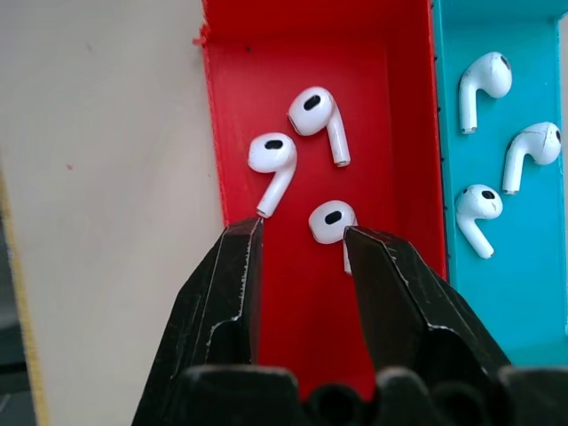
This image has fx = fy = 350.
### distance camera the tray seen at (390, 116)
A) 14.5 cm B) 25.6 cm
A)

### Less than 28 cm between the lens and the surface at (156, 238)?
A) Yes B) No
A)

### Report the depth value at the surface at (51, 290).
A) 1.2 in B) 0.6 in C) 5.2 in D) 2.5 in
C)

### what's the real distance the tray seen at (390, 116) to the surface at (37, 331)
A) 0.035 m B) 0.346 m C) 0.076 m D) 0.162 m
D)

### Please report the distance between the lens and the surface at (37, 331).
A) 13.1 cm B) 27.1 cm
A)

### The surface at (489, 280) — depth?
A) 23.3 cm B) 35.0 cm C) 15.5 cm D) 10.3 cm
C)

